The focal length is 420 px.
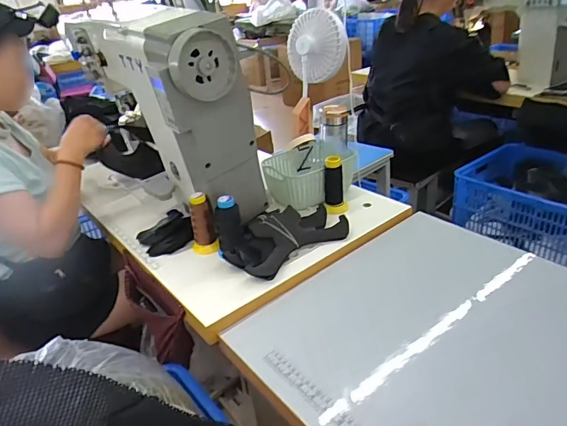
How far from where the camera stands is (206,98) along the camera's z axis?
70.7 cm

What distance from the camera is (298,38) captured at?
116.8 cm

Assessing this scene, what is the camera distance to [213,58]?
2.270 ft

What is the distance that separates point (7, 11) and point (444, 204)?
1740 mm

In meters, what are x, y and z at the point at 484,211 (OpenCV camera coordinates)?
(0.695, -0.005, 1.462)

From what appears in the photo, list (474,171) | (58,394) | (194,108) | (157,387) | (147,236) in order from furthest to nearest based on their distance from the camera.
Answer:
(474,171), (147,236), (194,108), (157,387), (58,394)

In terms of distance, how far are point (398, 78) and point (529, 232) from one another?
718 mm

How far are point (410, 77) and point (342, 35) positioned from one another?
0.551 metres

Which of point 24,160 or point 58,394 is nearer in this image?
point 58,394

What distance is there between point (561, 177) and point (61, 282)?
1.726 m

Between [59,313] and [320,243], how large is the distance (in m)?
0.608

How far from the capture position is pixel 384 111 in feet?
5.505

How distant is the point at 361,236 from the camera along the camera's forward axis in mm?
864

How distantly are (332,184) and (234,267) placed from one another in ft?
0.971

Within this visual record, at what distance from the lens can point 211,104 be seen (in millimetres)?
723

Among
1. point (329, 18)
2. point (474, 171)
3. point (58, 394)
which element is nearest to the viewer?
point (58, 394)

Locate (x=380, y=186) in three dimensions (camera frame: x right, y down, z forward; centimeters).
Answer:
(30.8, -8.5, 134.2)

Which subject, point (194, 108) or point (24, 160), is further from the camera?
point (24, 160)

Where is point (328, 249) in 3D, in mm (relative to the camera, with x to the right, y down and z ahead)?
(89, 72, 832)

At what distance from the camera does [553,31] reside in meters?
1.484

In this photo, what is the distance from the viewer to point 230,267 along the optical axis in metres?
0.806

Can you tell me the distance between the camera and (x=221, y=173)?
809mm

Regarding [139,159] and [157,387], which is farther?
[139,159]
